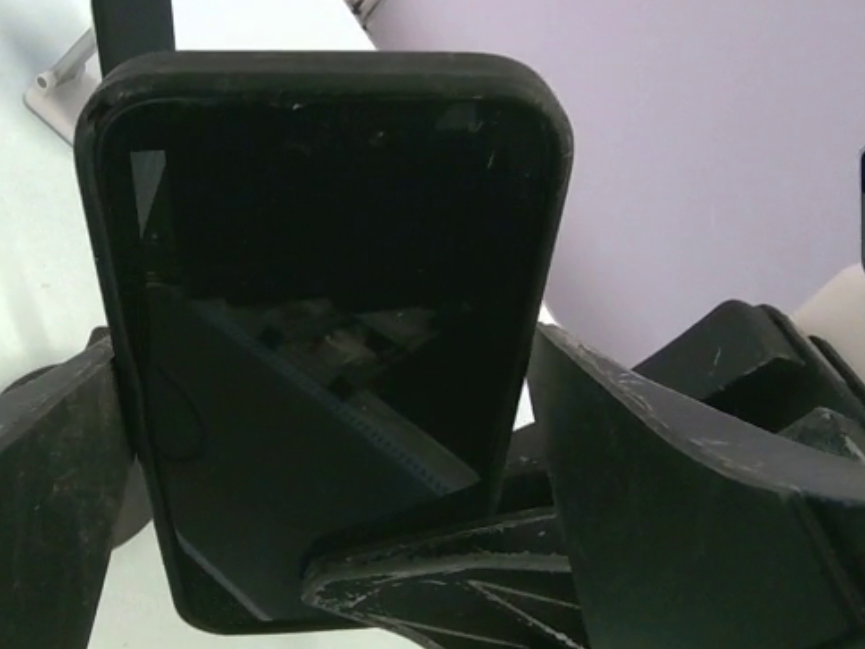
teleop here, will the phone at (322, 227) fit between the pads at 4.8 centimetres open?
No.
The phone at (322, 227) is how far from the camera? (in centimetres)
11.0
